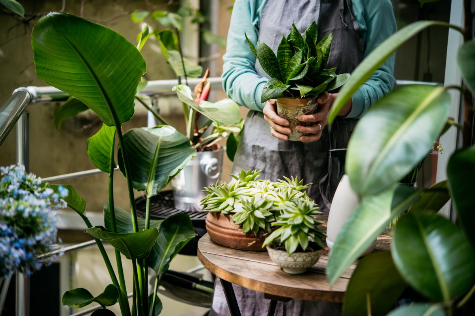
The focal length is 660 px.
the potted plant at (x=297, y=74) depth (m): 1.74
distance from the terracotta bowl planter at (x=232, y=233) to the patterned ceramic bowl at (x=294, y=260) (m): 0.21
the patterned ceramic bowl vs the spot at (x=174, y=151) farther: spot at (x=174, y=151)
the spot at (x=289, y=243)/the spot at (x=406, y=237) farther from lens: spot at (x=289, y=243)
the wooden tabletop distance from viewpoint (m): 1.54
estimated depth of the terracotta bowl planter at (x=232, y=233) (m): 1.67
true distance the potted plant at (x=297, y=74) to the spot at (x=390, y=131) (m): 0.56
the spot at (x=390, y=131) camera depth (m): 1.22
